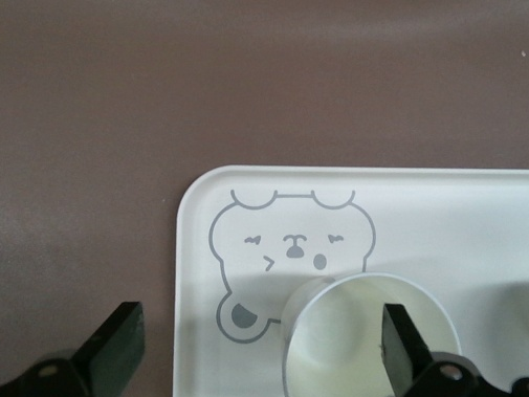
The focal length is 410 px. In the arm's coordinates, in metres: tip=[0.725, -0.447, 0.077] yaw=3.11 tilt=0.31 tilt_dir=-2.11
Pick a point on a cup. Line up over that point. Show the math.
Cup: at (334, 376)
Where the gripper would land: (251, 300)
Offset right in the picture ≈ 0.048 m
Offset up in the picture ≈ -0.045 m
Picture right, in the arm's axes = (cos(yaw), sin(yaw)) = (cos(3.11), sin(3.11)) = (-1.000, 0.032)
Picture up, in the arm's axes = (-sin(yaw), cos(yaw)) = (-0.032, -1.000)
Move = offset right × picture right + offset up × picture up = 0.048 × (-1.000, 0.032) + (-0.045) × (-0.032, -1.000) = (-0.047, 0.047) m
Target = tip + move = (0.725, -0.447) + (-0.047, 0.047) = (0.678, -0.400) m
Length of the move = √((-0.047)² + 0.047²) = 0.066 m
Lined up before the move (within 0.02 m)? 0.066 ≥ 0.02, so no
